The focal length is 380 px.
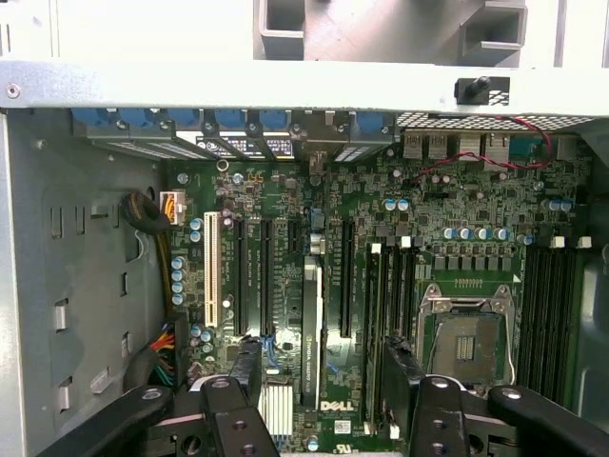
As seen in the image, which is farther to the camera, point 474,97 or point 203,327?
point 203,327

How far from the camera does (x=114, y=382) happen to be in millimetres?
219

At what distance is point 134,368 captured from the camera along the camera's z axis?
23.1cm

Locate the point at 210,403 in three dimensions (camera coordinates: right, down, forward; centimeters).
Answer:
(-2.2, 4.1, 9.0)

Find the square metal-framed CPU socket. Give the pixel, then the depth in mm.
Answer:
(465,343), 293 mm

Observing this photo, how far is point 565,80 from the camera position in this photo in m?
0.131

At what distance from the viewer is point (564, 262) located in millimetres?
286

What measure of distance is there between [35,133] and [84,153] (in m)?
0.034

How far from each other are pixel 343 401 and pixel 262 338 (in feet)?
0.277

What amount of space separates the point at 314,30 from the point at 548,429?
288 millimetres

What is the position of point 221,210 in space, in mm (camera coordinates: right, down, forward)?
(-61, -16, 279)

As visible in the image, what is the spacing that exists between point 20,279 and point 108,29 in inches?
9.00

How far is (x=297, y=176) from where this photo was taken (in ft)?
0.926

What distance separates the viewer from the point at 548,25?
0.958 feet

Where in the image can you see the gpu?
(310,325)

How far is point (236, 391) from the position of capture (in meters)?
0.097

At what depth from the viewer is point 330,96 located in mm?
131

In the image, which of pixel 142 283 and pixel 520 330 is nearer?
pixel 142 283

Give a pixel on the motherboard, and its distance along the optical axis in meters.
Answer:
(476, 214), 0.285 meters

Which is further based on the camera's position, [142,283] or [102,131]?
[142,283]
